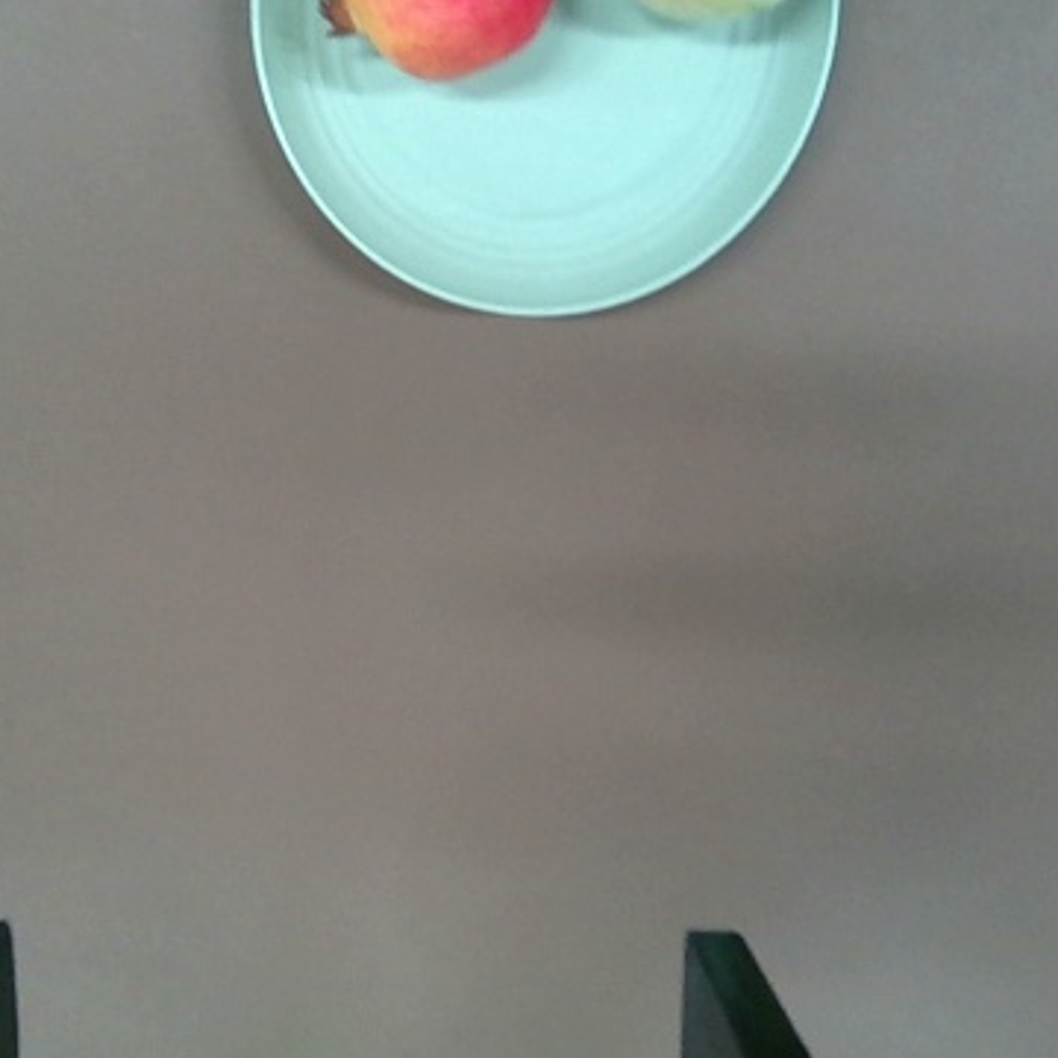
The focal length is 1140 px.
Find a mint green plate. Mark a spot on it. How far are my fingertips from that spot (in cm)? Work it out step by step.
Where the fingertips would meet: at (358, 956), depth ≈ 16.4 cm
Mint green plate: at (553, 183), depth ≈ 47.2 cm
Ahead = object depth − fingertip depth = 47.2 − 16.4 = 30.8 cm
Right of the fingertips ≈ 6.1 cm
Down from the fingertips ≈ -20.9 cm
Straight-line distance = √(ahead² + right² + down²) = √(30.8² + 6.1² + (-20.9)²) = 37.7 cm
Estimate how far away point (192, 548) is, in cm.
53.0
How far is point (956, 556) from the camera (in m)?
0.530
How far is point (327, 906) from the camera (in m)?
0.593
